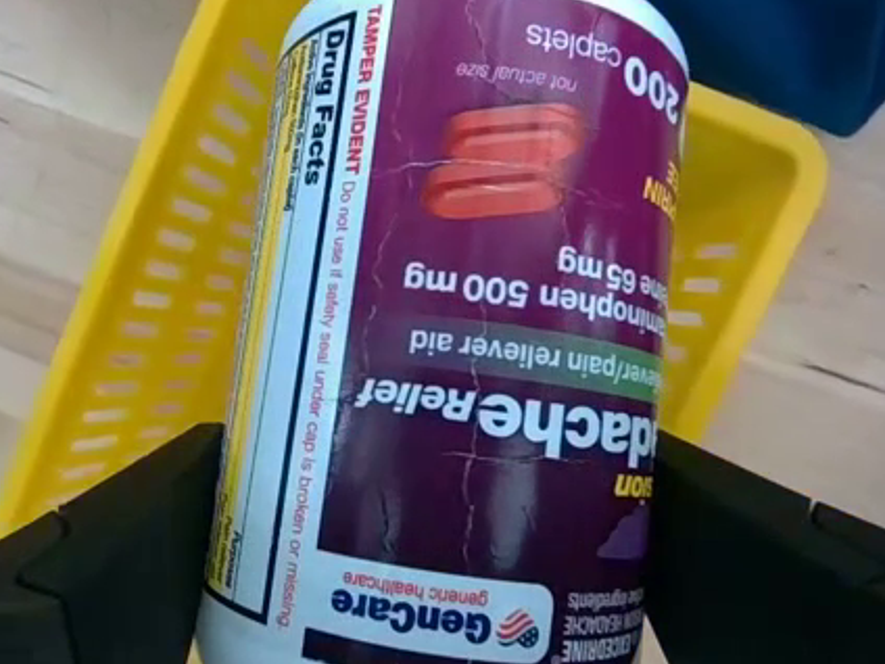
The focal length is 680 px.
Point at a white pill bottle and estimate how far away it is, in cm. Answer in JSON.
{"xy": [435, 504], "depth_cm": 6.9}
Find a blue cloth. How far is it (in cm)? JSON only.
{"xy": [806, 40], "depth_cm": 13.9}
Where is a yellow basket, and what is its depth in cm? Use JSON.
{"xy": [142, 364], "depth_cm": 15.1}
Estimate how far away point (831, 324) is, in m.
0.18
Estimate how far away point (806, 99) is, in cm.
14.6
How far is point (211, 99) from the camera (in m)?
0.13
